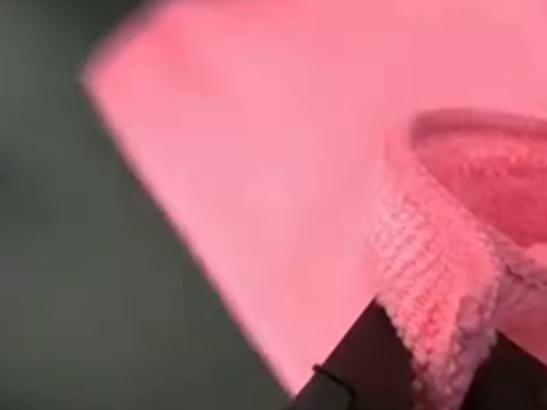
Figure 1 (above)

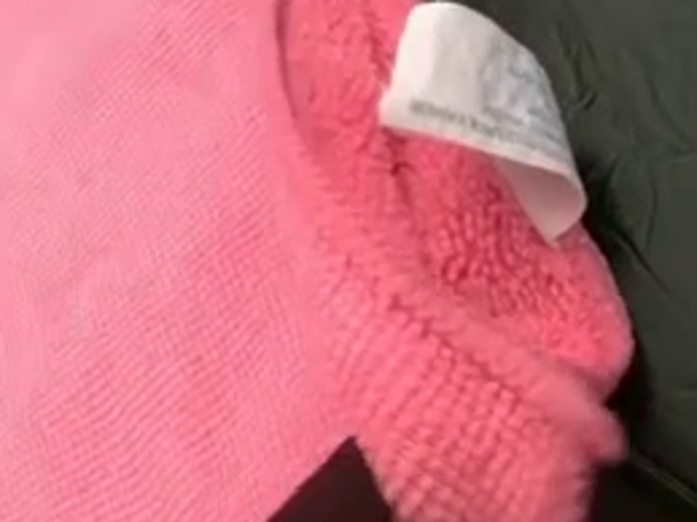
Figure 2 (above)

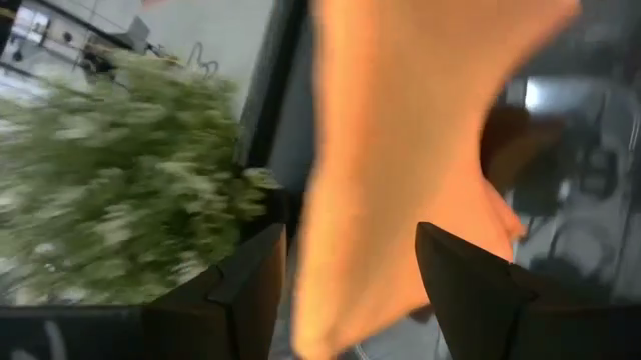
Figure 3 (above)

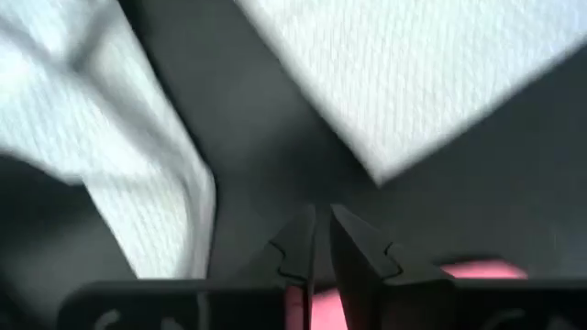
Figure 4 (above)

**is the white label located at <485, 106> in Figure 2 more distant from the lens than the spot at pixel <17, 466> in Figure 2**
Nope.

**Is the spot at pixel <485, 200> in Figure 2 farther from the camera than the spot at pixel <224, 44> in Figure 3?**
Nope.

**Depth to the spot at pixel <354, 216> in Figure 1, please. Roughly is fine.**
190 millimeters.

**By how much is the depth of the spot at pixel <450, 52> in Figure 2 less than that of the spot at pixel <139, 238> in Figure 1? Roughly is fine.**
130 millimeters.

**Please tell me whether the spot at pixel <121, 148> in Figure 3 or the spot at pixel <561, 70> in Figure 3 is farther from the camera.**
The spot at pixel <561, 70> in Figure 3.

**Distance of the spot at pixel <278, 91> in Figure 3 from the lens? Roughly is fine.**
387 millimeters.

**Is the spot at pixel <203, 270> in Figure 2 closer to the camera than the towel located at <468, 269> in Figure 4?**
Yep.

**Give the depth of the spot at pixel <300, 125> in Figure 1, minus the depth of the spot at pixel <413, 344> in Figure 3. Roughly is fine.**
-34 millimeters.

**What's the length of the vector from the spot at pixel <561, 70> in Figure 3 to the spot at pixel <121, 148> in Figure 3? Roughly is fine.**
284 millimeters.

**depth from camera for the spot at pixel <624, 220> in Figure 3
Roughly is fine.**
186 millimeters.

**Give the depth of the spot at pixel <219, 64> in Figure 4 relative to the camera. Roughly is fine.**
173 millimeters.

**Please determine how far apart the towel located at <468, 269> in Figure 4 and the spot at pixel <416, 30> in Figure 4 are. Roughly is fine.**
141 millimeters.

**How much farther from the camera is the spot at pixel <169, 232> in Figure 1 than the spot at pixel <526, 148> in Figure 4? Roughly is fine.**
66 millimeters.

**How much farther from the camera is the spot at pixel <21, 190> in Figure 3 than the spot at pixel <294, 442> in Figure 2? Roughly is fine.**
38 millimeters.

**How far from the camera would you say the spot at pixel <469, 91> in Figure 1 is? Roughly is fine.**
170 millimeters.

